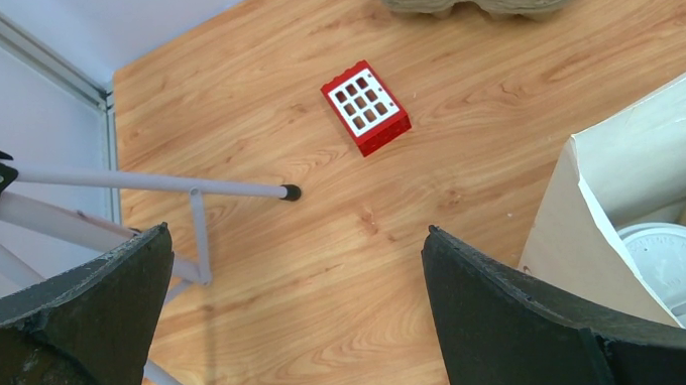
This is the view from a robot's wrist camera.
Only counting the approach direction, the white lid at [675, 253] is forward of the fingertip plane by 0.054 m.
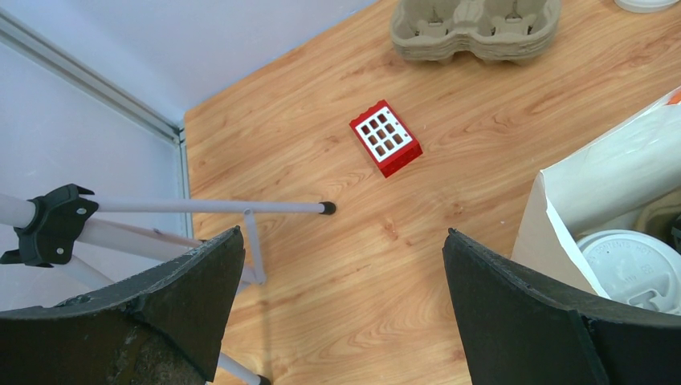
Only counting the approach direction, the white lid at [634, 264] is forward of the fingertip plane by 0.044 m.
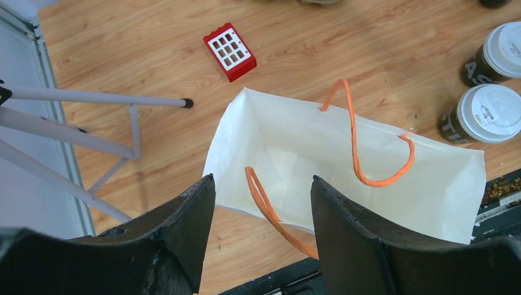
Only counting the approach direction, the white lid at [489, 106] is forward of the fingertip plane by 0.214 m.
